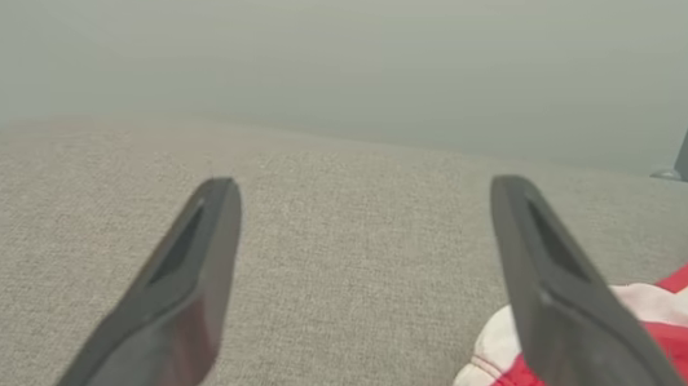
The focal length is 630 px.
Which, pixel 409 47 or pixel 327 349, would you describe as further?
pixel 409 47

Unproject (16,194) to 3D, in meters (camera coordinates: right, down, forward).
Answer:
(-0.190, 0.000, 0.379)

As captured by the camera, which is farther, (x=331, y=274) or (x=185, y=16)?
(x=185, y=16)

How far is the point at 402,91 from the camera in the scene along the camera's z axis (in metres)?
0.731

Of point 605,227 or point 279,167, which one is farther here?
point 279,167

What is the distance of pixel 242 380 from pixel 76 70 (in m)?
0.619

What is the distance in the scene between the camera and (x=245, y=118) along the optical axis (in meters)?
0.766

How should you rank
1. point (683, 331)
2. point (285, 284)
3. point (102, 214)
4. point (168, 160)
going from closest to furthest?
point (683, 331) → point (285, 284) → point (102, 214) → point (168, 160)

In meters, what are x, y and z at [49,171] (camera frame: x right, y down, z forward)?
(-0.182, -0.014, 0.404)

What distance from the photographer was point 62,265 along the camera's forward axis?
31.7 cm

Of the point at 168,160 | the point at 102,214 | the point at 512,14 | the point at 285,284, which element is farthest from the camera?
the point at 512,14

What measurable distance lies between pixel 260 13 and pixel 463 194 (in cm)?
39.8

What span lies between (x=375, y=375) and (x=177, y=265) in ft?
0.625

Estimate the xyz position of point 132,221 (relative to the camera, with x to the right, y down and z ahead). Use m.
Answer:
(-0.114, 0.015, 0.353)

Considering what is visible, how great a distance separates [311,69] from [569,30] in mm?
293

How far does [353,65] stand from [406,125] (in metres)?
0.096

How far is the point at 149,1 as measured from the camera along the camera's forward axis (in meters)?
0.713

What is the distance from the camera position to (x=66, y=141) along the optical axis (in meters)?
0.443

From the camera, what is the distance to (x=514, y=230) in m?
0.092

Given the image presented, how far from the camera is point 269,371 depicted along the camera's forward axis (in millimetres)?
262

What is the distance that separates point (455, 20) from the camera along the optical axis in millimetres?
687

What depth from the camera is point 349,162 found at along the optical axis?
44.2cm

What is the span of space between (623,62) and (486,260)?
465 millimetres
